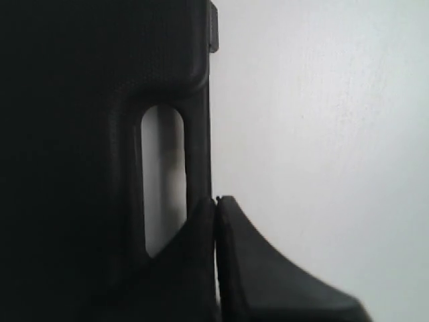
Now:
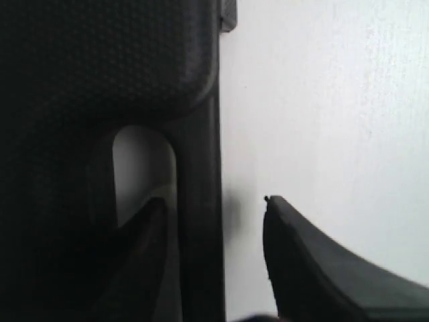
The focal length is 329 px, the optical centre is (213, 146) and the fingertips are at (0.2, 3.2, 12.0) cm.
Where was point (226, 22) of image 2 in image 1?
[212, 47]
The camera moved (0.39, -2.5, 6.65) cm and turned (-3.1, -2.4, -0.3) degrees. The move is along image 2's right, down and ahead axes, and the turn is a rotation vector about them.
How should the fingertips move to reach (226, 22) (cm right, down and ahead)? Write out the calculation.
In image 1: (212, 47)
Lens distortion: small
Without the rotation = (212, 47) rotated by (3.1, 2.4, 0.3) degrees = (226, 27)
Parallax in y = 27 - 22 = 5 px, too small to triangulate
Estimated depth ≈ 10.8 cm
Right of the camera = (x - centre x) · depth / focal length = (226 - 213) · 10.8 / 329 = 0.4 cm
Down from the camera = (y - centre y) · depth / focal length = (22 - 146) · 10.8 / 329 = -4.1 cm
From the fingertips = (right, down, depth) - fingertips = (0.4, -4.1, 10.8) - (0.2, 3.2, 12.0) = (0.2, -7.3, -1.2) cm
Between the fingers? no
